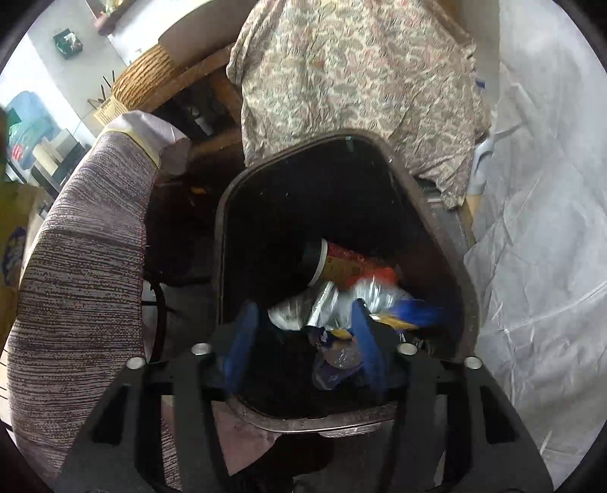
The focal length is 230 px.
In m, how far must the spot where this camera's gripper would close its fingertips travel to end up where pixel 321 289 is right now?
0.234

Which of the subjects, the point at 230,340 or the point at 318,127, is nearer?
the point at 230,340

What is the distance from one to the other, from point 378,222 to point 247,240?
7.26 inches

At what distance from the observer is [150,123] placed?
0.234 m

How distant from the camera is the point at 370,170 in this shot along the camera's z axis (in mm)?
260

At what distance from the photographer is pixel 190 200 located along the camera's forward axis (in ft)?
2.633

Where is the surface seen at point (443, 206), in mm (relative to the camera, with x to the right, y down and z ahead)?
(471, -132, 684)

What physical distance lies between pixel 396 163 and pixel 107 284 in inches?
10.27

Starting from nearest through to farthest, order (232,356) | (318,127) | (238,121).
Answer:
(232,356), (318,127), (238,121)

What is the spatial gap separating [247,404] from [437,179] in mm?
648

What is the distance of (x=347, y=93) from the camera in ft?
1.334

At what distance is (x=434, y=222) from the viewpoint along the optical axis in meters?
0.155

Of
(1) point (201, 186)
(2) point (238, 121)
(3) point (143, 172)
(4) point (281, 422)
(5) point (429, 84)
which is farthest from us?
(1) point (201, 186)

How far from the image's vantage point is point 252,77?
40.7 centimetres

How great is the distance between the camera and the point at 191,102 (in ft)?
2.221

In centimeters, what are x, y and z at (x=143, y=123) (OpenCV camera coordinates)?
(-21.4, -16.1, 22.3)

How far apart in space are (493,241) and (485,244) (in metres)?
0.037

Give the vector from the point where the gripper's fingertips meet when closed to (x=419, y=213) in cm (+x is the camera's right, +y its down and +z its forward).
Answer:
(8.9, -6.1, 3.7)

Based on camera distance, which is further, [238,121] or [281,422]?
[238,121]

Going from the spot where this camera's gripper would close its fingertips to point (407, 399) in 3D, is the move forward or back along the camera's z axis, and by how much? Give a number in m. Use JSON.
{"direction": "back", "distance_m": 0.077}

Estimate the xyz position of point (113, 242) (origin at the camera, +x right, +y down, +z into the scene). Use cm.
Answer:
(-13.9, -0.2, 12.8)

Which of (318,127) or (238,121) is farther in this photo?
(238,121)

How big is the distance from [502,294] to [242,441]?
1.345 ft

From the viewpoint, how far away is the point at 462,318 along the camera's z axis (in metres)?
0.117

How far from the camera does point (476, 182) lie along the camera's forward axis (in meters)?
0.520

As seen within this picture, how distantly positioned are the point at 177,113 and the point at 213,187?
1.154 ft

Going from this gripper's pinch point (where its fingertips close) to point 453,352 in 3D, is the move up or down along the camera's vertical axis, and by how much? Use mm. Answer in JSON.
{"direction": "down", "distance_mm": 31}
